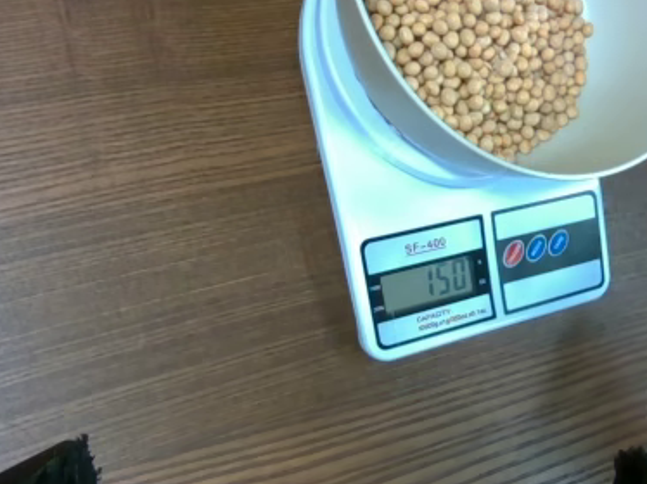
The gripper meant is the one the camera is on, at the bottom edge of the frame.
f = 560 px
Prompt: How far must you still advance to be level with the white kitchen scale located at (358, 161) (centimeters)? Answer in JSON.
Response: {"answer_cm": 19.1}

